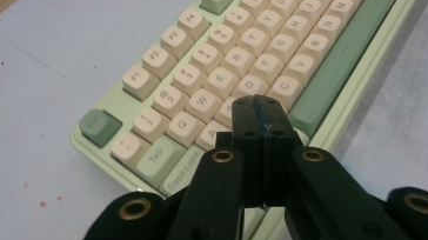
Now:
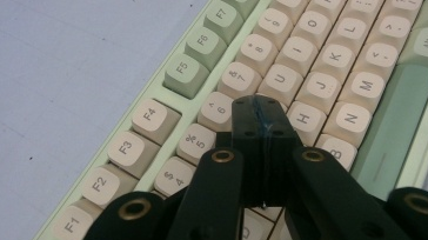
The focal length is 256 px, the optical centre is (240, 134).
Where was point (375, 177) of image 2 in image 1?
[341, 55]
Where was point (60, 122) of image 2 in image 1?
[117, 45]
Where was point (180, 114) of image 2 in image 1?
[210, 25]
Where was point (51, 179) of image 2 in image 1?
[109, 80]
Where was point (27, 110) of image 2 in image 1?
[93, 37]
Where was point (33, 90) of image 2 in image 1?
[98, 25]
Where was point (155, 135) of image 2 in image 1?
[193, 31]
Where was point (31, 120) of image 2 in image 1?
[95, 44]
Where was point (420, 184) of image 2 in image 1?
[374, 67]
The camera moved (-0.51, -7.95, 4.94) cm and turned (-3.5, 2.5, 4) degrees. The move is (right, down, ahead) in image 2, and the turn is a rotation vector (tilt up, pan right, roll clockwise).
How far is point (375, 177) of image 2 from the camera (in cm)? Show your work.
Match in image 1: (341, 55)
Lens distortion: small
Corrected for the turn = (341, 55) rotated by (3.5, -2.5, -4) degrees = (324, 32)
Disparity in y = 32 - 177 = -145 px
Pixels from centre = 32 - 134 = -102 px
Depth = (focal length × move down - pixels from centre × move ahead) / disparity = (256 × (-7.95) - (-102) × 4.94) / (-145) = (-2035.2 - (-503.88)) / (-145) = -1531.32 / (-145) = 10.6 cm
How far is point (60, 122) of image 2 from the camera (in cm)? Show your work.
Match in image 1: (117, 45)
Lens distortion: small
Corrected for the turn = (117, 45) rotated by (3.5, -2.5, -4) degrees = (93, 34)
Disparity in y = 34 - 122 = -88 px
Pixels from centre = 34 - 134 = -100 px
Depth = (focal length × move down - pixels from centre × move ahead) / disparity = (256 × (-7.95) - (-100) × 4.94) / (-88) = (-2035.2 - (-494)) / (-88) = -1541.2 / (-88) = 17.5 cm
